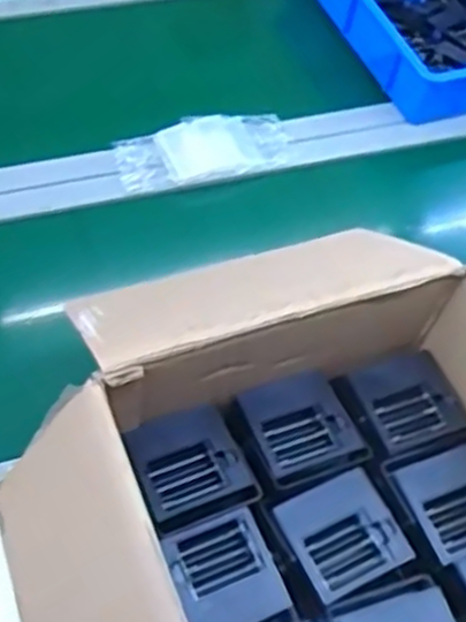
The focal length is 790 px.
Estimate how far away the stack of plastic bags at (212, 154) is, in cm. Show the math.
Edge pixels: (117, 165), (286, 133)
True size: about 22.3 cm
Apparent size = sqrt((286 - 117)^2 + (165 - 133)^2) = 172 px
Distance = focal length * true size / apparent size = 790 * 22.3 / 172 = 102.4 cm
